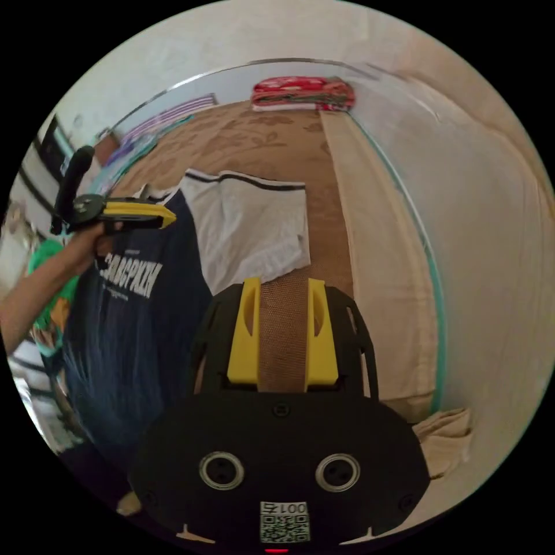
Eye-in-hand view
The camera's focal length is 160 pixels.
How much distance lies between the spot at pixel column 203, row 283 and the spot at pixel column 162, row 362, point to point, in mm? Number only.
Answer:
162
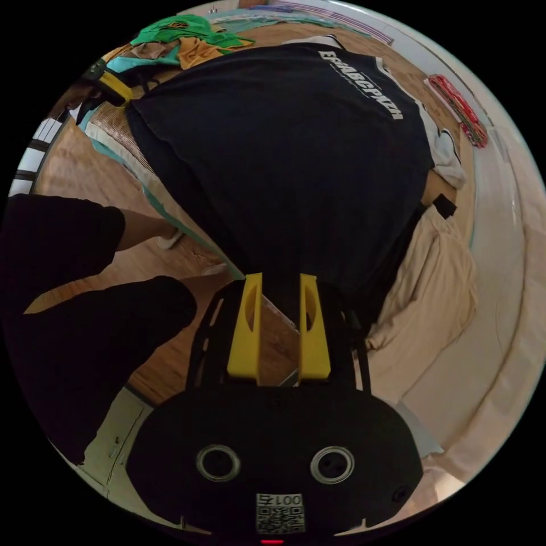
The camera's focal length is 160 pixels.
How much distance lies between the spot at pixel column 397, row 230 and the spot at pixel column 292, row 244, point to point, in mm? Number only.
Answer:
213
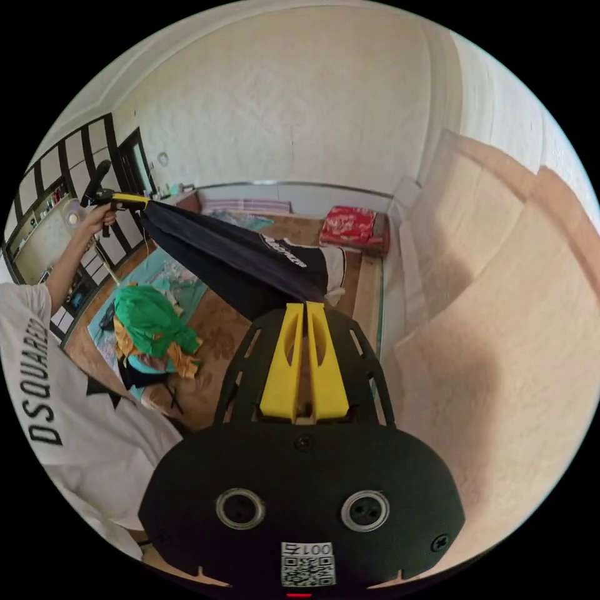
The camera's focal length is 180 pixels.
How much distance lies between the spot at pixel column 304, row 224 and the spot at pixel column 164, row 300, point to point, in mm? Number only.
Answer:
1484
